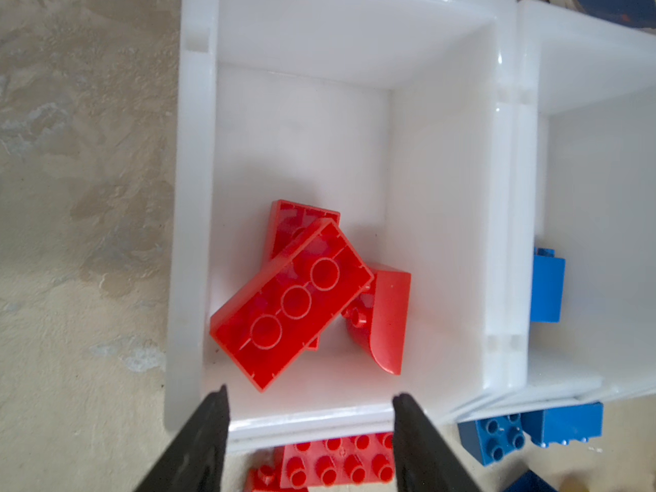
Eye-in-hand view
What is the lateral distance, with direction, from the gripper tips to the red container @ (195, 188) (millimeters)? left: 33 mm
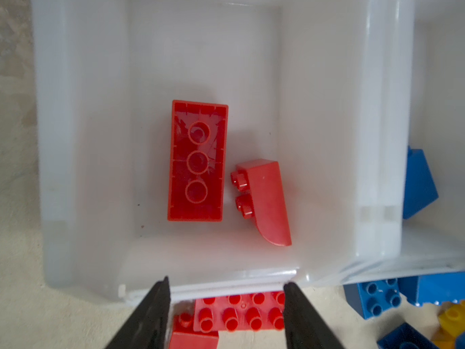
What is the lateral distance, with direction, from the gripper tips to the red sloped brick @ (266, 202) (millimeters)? right: 24 mm
